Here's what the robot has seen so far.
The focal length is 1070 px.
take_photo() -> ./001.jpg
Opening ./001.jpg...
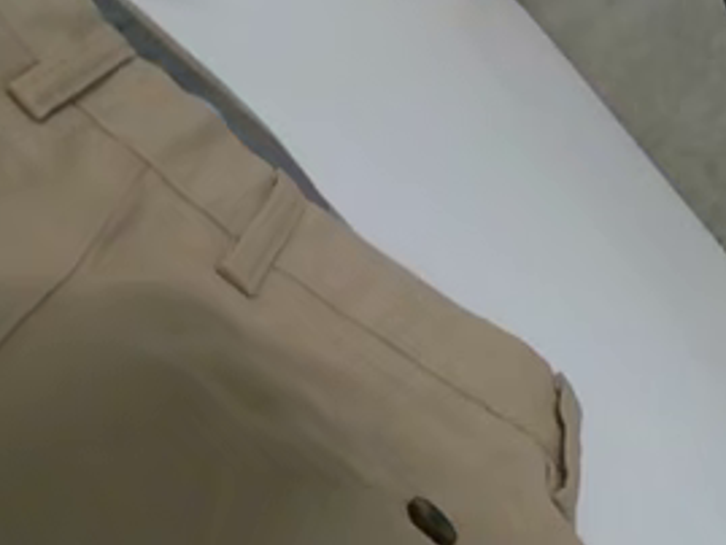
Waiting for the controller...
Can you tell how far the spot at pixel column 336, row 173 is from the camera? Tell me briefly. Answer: About 48.9 centimeters from the camera.
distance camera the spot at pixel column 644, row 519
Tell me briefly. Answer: Approximately 42.2 centimeters.
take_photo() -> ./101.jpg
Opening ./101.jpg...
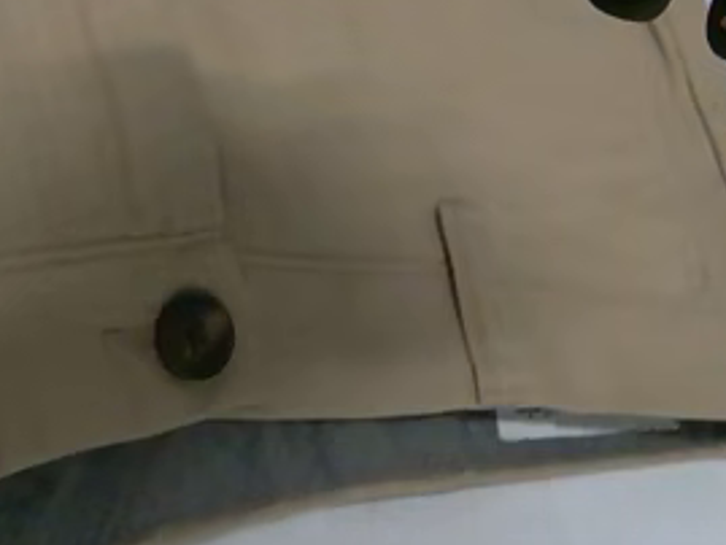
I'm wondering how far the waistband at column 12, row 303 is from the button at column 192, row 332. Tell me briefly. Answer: It comes to 3.7 centimeters.
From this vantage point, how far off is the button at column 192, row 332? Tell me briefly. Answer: I'd estimate 21.5 centimeters.
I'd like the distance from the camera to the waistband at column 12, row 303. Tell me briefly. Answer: Roughly 19.5 centimeters from the viewpoint.
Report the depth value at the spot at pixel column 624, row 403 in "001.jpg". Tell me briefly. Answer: I'd estimate 49.0 centimeters.
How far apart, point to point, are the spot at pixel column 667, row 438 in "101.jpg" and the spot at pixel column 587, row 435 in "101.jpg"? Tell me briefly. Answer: They're about 3.5 centimeters apart.
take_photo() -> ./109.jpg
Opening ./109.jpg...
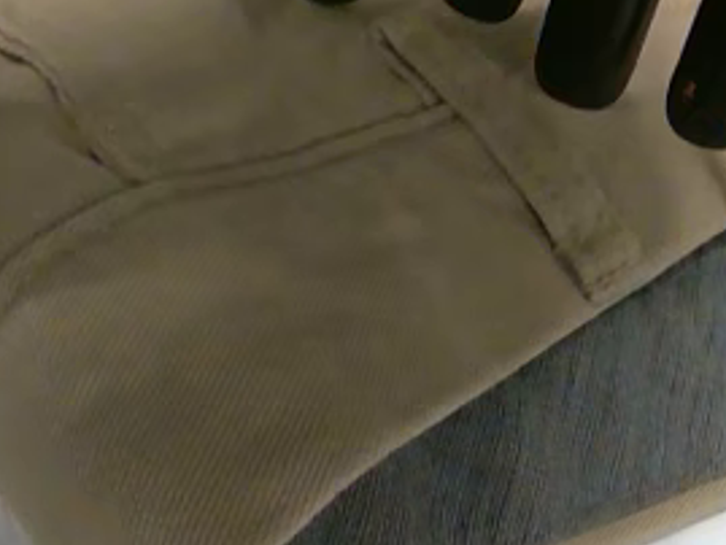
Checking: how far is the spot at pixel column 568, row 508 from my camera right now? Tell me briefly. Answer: About 13.8 centimeters from the camera.
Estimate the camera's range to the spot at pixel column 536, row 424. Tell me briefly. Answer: About 14.2 centimeters from the camera.
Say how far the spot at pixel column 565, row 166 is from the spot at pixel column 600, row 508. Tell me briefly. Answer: Close to 4.9 centimeters.
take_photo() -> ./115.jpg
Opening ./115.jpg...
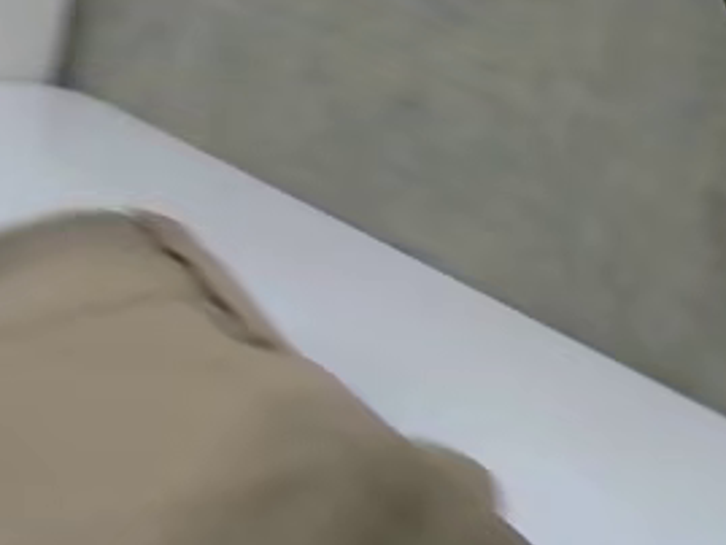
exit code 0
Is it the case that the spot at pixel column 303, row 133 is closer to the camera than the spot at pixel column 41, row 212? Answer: no
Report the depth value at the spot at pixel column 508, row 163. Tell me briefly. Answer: I'd say 71.2 centimeters.
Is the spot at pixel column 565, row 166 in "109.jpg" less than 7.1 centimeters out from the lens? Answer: no
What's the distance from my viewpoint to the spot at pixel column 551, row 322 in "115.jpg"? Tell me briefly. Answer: Its depth is about 70.6 centimeters.
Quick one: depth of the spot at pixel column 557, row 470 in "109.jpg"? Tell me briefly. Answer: Approximately 14.0 centimeters.
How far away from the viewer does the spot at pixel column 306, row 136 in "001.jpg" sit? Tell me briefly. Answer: The depth is 50.1 centimeters.
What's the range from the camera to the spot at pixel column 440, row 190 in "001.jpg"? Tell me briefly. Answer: Approximately 54.4 centimeters.
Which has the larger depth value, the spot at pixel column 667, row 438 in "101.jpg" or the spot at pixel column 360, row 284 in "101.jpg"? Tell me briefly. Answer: It's the spot at pixel column 667, row 438 in "101.jpg".
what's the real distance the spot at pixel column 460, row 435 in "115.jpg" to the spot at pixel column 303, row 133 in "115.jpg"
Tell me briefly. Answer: They're about 36.5 centimeters apart.
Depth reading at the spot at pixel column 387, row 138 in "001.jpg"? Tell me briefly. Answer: Somewhere near 55.2 centimeters.
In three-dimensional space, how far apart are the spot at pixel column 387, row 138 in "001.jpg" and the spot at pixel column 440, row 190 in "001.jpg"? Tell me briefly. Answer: It's about 3.9 centimeters.
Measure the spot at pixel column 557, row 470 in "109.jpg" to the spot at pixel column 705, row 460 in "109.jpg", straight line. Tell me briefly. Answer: That's roughly 2.4 centimeters.
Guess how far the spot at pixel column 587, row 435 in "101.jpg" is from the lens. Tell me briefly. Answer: About 29.6 centimeters from the camera.
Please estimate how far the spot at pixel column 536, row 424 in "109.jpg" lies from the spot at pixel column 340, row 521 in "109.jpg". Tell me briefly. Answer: roughly 3.1 centimeters
